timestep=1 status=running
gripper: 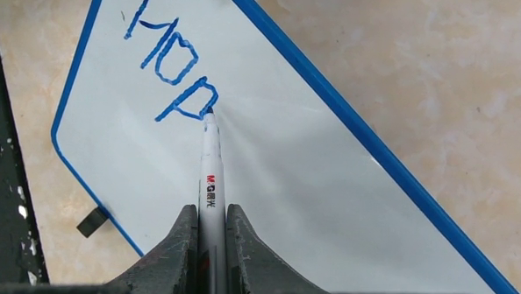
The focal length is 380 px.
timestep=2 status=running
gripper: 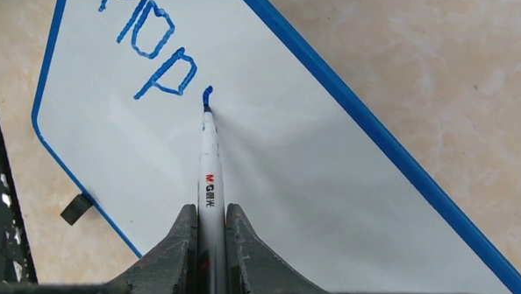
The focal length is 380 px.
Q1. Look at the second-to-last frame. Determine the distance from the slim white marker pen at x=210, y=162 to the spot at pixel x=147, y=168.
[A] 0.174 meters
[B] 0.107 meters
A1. B

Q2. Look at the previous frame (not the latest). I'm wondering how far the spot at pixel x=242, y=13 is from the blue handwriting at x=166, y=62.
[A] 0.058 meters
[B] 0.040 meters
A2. A

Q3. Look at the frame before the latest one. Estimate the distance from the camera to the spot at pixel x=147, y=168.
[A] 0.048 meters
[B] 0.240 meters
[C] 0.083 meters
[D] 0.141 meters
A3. B

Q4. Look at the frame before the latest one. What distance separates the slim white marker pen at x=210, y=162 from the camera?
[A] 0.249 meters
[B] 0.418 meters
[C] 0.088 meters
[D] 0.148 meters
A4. D

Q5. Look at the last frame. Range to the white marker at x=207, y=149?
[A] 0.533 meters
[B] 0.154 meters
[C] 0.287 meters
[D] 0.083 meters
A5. B

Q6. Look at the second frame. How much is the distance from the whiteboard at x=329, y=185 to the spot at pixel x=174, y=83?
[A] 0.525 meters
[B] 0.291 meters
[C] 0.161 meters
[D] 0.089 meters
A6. D

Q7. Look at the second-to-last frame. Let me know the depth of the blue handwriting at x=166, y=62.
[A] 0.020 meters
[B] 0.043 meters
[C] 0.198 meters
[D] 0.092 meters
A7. C

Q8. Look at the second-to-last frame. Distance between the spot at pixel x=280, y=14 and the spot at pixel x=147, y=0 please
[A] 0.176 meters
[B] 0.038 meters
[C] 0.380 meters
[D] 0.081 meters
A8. A

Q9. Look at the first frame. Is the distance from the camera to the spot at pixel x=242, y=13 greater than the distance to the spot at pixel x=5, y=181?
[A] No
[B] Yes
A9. A

